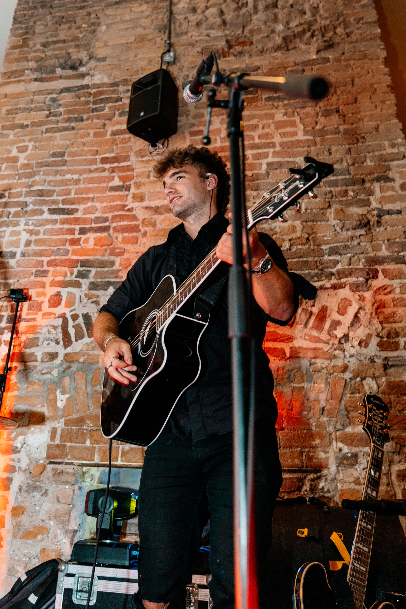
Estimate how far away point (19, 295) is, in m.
2.738
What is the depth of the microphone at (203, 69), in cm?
147.8
